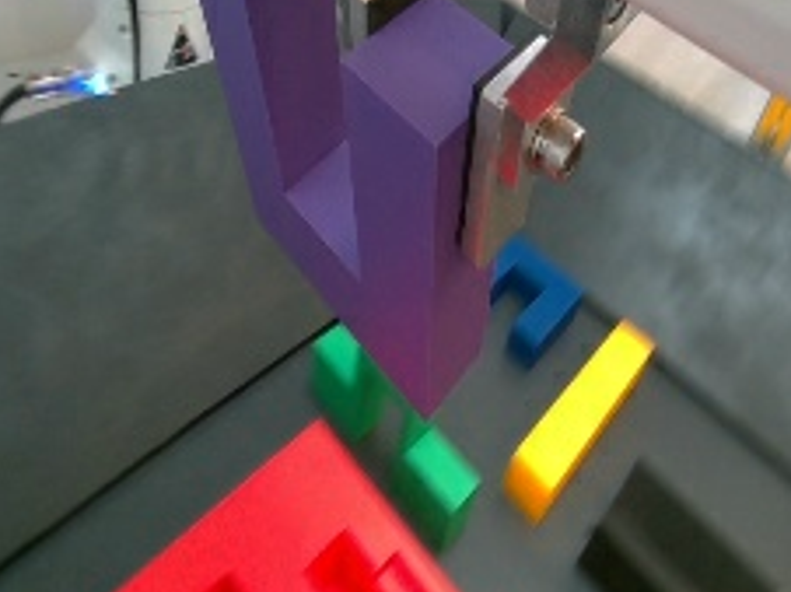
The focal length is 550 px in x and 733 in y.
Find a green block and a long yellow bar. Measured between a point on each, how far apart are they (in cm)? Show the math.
Green block: at (435, 488), depth ≈ 40.4 cm
Long yellow bar: at (568, 432), depth ≈ 46.7 cm
Gap in the image plane ≈ 11.9 cm
Depth gap = 46.7 − 40.4 = 6.3 cm
Straight-line distance = √(gap in the image plane² + depth gap²) = √(11.9² + 6.3²) = 13.5 cm
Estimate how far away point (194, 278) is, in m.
0.451
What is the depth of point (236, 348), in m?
0.473
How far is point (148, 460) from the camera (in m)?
0.427
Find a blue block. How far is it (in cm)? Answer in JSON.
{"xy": [551, 299], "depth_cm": 57.9}
